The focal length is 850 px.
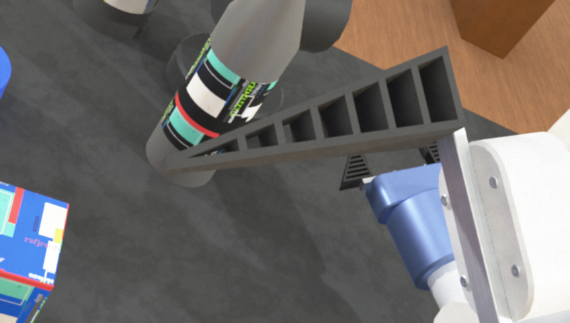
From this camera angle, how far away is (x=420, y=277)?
2.576 ft

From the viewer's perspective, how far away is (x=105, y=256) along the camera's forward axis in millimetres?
757

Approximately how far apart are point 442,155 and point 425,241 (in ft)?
1.48

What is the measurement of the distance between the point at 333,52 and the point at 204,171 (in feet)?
1.40

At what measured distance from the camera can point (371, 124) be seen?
329 mm

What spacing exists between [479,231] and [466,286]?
31 mm

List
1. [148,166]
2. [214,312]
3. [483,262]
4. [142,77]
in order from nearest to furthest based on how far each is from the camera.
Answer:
1. [483,262]
2. [214,312]
3. [148,166]
4. [142,77]

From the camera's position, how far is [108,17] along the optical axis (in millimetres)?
962

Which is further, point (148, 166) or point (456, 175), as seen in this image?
point (148, 166)

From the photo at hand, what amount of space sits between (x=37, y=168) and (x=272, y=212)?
0.833ft

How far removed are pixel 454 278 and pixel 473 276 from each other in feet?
1.47

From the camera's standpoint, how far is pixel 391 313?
0.90m

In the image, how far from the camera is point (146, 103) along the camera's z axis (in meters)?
0.93

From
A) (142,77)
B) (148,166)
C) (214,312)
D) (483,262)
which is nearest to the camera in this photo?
(483,262)

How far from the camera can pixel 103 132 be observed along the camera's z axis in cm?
86.5

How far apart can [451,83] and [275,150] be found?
0.251 feet

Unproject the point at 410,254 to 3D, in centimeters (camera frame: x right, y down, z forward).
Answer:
(11.6, 8.6, 79.3)

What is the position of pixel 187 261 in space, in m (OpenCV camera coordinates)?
(-0.091, 0.094, 0.804)

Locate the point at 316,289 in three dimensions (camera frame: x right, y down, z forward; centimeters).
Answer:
(3.2, 12.9, 86.8)

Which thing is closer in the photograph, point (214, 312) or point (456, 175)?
point (456, 175)

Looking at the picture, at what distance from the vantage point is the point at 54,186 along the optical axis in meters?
0.78

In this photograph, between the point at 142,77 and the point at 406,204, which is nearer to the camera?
the point at 406,204

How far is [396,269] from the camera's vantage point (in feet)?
3.14
